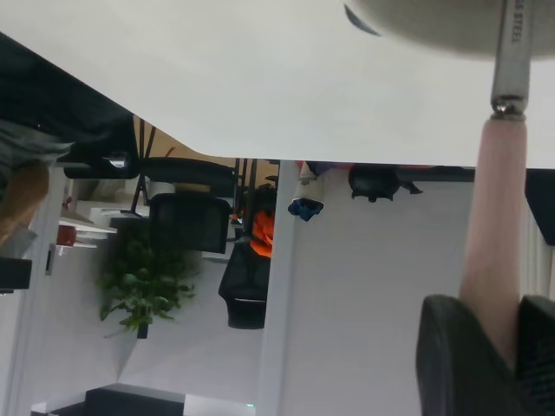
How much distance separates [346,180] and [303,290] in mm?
326

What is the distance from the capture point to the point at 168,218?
2851 mm

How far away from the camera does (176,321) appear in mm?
3819

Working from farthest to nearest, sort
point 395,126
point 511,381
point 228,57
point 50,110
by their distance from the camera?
point 50,110 → point 395,126 → point 228,57 → point 511,381

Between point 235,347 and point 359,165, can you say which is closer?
point 359,165

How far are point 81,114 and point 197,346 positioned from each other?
267.3 cm

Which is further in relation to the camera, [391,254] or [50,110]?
[391,254]

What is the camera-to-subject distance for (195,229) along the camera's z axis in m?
2.829

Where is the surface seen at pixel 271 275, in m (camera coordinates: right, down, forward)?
(-0.032, 0.172, 1.494)

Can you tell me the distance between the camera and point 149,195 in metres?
2.931

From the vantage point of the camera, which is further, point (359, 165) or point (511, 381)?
point (359, 165)

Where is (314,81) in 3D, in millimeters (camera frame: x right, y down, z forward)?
(24, -101, 404)

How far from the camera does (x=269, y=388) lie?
4.713ft

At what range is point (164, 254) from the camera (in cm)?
383.2

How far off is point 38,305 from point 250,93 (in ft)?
6.094

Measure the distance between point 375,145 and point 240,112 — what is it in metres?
0.150

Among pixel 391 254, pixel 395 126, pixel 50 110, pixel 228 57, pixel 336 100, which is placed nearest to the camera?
pixel 228 57

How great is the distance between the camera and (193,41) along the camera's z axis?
36.0 centimetres

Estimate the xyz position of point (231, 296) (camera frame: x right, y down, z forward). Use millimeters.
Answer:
(-295, 468, 3006)

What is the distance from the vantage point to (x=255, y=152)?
0.644 m

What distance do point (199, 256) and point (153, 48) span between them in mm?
3508

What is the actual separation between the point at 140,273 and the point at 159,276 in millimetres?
134

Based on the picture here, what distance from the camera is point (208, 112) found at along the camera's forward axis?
0.509m
